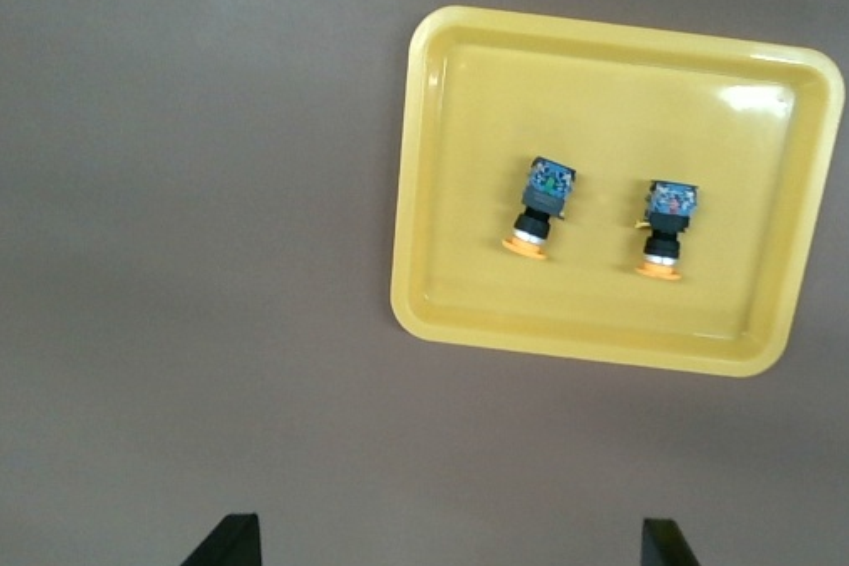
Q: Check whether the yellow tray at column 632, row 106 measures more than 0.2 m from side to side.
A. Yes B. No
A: A.
